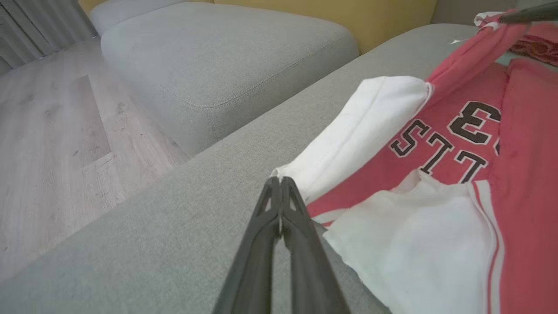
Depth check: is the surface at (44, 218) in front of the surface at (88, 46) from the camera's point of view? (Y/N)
Y.

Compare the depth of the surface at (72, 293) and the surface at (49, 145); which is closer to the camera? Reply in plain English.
Of the two, the surface at (72, 293) and the surface at (49, 145), the one nearest the camera is the surface at (72, 293).

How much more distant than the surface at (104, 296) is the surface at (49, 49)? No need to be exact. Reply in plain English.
The depth gap between the surface at (104, 296) and the farther surface at (49, 49) is 79 inches.

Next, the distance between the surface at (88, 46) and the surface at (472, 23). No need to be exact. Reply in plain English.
The straight-line distance between the surface at (88, 46) and the surface at (472, 23) is 120 inches.

